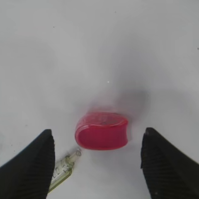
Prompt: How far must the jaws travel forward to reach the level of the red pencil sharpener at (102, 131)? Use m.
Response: 0.020 meters ahead.

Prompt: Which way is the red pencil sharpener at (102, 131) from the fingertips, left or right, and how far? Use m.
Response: Probably 0.004 meters right.

